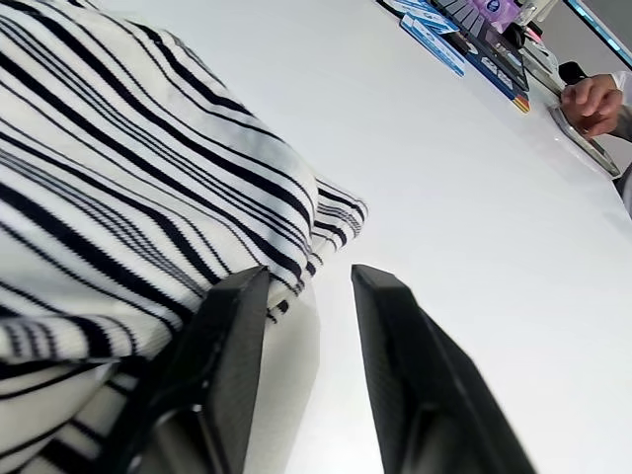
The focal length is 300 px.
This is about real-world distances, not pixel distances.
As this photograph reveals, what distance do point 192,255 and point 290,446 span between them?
0.069m

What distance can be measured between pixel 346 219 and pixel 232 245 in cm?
6.4

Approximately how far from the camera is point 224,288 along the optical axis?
2.85 inches

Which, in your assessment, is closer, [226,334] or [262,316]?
[226,334]

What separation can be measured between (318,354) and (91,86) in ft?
0.478

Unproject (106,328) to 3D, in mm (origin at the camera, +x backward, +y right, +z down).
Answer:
(-72, -50, 18)

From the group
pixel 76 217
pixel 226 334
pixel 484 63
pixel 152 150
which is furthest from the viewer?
pixel 484 63

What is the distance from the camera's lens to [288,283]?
0.380 ft

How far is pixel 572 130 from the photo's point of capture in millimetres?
559

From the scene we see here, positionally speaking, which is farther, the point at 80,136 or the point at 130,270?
the point at 80,136

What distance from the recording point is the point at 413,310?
0.068 m

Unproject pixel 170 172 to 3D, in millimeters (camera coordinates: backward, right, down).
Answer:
(-122, -59, -34)

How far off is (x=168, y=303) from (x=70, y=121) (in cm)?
8.7

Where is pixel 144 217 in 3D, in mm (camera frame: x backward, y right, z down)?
(-96, -54, -12)

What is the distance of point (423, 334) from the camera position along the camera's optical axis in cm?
6.4

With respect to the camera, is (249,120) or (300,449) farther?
(249,120)

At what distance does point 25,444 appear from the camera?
0.214ft

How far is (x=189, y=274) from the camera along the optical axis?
0.296 feet

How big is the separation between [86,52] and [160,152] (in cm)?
5.9

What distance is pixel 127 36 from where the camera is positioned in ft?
0.469

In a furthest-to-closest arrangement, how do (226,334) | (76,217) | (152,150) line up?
(152,150) → (76,217) → (226,334)

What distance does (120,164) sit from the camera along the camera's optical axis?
113 mm

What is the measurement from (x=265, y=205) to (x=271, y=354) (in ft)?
0.197
